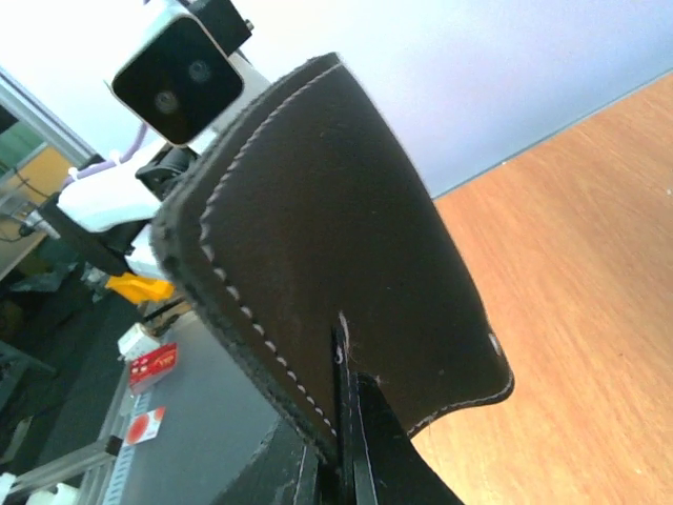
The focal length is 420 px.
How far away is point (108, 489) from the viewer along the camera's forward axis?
66.5 centimetres

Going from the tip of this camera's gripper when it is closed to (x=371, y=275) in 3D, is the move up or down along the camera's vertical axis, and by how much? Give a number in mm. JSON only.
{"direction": "up", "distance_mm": 26}

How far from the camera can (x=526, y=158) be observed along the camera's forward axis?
63.9 cm

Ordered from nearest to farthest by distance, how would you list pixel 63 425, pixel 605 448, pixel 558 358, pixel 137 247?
pixel 605 448 → pixel 558 358 → pixel 137 247 → pixel 63 425

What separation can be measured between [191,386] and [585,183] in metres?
0.69

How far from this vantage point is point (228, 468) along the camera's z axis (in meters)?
0.56

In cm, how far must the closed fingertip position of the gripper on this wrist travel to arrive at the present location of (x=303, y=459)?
3.0

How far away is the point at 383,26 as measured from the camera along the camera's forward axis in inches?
23.38

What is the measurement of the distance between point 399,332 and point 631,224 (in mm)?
476

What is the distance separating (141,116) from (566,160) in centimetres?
60.1

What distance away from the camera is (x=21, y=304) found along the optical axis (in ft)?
14.68

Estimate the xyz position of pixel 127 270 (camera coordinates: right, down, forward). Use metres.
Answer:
(-0.252, 0.026, 0.504)

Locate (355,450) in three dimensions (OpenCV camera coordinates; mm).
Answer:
(4, 32, 64)

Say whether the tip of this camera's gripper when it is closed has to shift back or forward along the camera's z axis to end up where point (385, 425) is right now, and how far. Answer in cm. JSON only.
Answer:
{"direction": "back", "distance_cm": 2.7}

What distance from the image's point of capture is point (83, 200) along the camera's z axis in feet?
1.38

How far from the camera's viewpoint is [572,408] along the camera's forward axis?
38.3 centimetres

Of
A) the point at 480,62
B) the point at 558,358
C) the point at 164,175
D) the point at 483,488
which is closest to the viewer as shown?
the point at 164,175

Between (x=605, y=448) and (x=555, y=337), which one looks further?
(x=555, y=337)

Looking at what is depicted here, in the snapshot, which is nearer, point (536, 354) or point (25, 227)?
point (536, 354)

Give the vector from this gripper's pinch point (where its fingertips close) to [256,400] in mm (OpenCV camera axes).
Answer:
(-116, 191, 519)

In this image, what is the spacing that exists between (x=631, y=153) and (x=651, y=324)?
258mm

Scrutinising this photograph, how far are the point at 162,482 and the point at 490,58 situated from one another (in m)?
0.81

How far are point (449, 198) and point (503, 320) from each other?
0.26 metres

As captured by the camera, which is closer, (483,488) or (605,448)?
(605,448)

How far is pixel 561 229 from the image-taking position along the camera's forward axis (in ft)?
1.71

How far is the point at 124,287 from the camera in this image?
0.89 meters

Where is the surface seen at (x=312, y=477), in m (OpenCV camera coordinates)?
(-0.003, 0.036, 0.065)
